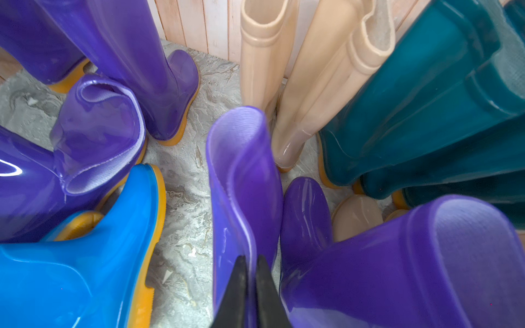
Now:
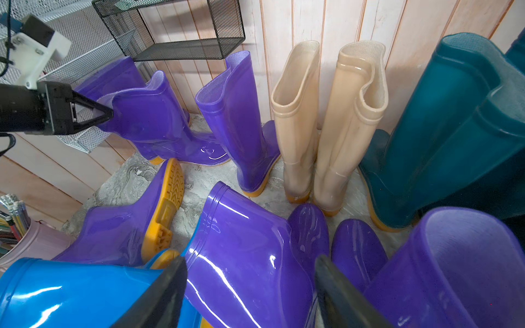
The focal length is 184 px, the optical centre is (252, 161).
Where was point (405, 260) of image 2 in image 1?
[388, 246]
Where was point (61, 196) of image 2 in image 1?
out of view
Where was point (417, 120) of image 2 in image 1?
[391, 81]
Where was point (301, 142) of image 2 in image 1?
[269, 86]
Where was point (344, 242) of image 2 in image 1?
[296, 199]
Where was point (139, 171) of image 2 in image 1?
[32, 100]
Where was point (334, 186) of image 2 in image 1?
[295, 143]
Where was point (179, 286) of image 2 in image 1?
on the gripper
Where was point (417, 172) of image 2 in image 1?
[376, 137]
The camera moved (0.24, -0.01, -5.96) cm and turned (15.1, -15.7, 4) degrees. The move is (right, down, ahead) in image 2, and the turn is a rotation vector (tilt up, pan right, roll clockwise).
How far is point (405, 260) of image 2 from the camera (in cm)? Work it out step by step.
Match in image 1: (388, 246)
Lens distortion: small, but non-square pixels can throw off triangulation
Depth ≈ 12.7 cm
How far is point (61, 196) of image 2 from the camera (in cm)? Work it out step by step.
Match in image 1: out of view, so can't triangulate
Depth ≈ 56.1 cm
